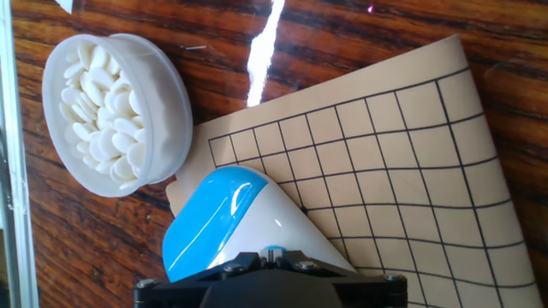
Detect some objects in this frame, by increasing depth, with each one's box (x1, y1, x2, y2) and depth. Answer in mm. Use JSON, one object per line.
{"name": "brown grid game board", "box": [177, 62, 541, 308], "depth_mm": 216}
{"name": "white plastic container", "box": [42, 34, 193, 197], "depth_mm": 280}

